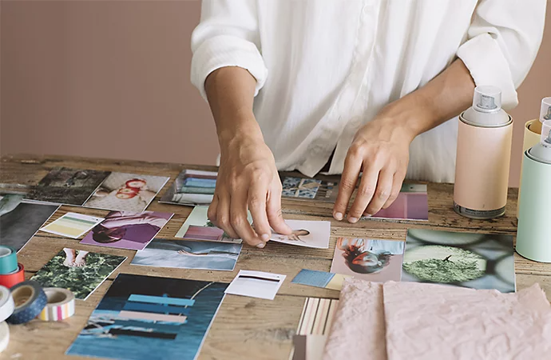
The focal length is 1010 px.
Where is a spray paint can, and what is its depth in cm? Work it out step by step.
Position in the image: (482, 158)
Endpoints: (477, 218), (489, 86)
Size in the image = sqrt((489 - 477)^2 + (218 - 86)^2) = 133 px
True size: about 17.2 cm
Depth = focal length * true size / size in the image = 1010 * 17.2 / 133 = 130.6 cm
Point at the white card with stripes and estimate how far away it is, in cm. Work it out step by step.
Position in the image: (72, 225)
Endpoints: (40, 230), (104, 219)
Size in the image = sqrt((104 - 40)^2 + (230 - 219)^2) = 65 px
True size: about 8.6 cm
Depth = focal length * true size / size in the image = 1010 * 8.6 / 65 = 133.6 cm
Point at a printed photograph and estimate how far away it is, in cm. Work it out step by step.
Position in the image: (460, 259)
Endpoints: (405, 254), (513, 265)
Size in the image = sqrt((513 - 405)^2 + (265 - 254)^2) = 109 px
True size: about 13.4 cm
Depth = focal length * true size / size in the image = 1010 * 13.4 / 109 = 124.2 cm
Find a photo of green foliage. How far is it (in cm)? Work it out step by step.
Position in the image: (77, 271)
Endpoints: (30, 278), (125, 258)
Size in the image = sqrt((125 - 30)^2 + (278 - 258)^2) = 97 px
True size: about 11.8 cm
Depth = focal length * true size / size in the image = 1010 * 11.8 / 97 = 122.9 cm
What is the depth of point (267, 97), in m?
1.586
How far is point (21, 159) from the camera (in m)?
1.568
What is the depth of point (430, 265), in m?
1.232
